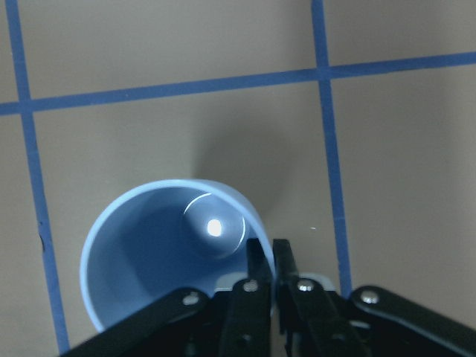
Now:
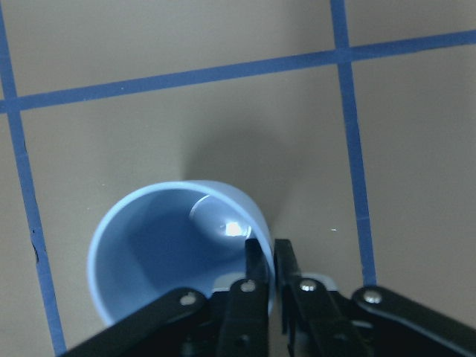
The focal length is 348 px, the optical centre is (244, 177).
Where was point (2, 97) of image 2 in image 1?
[16, 99]
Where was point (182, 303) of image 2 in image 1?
on the gripper
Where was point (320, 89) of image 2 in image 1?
[303, 102]
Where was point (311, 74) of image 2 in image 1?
[296, 89]
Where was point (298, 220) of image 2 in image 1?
[282, 218]
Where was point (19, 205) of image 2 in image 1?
[28, 199]
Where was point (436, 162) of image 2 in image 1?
[404, 169]
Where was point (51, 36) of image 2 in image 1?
[64, 47]
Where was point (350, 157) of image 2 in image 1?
[329, 163]
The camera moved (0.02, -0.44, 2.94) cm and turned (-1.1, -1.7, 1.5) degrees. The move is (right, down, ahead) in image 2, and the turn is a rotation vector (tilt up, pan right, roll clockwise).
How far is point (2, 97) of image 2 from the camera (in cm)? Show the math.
Match in image 1: (16, 99)
Lens distortion: small
Without the rotation = (16, 99) rotated by (1.1, 1.7, -1.5) degrees = (28, 99)
Shift in x = 28 - 2 = 26 px
Pixels from centre = 28 - 244 = -216 px
Depth = (focal length · move right - pixels from centre · move ahead) / shift = (348 · 0.02 - (-216) · 2.94) / 26 = (6.96 - (-635.04)) / 26 = 642 / 26 = 24.7 cm
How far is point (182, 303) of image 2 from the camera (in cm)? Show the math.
Match in image 1: it moves with the camera, so can't triangulate
Depth by eye ≈ 10.5 cm
